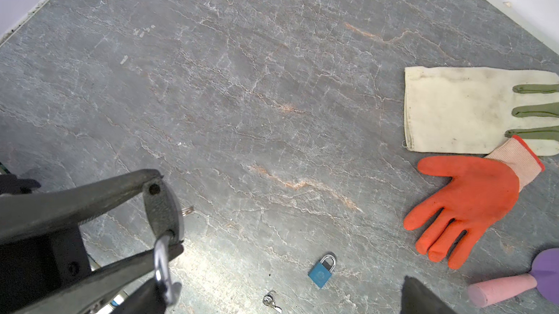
From the padlock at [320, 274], the jaws are off to the left as seen in the photo.
Answer: to be horizontally centred in the photo, the orange glove moves left.
Considering only the image's vertical axis, the way the padlock lies from the orange glove is down.
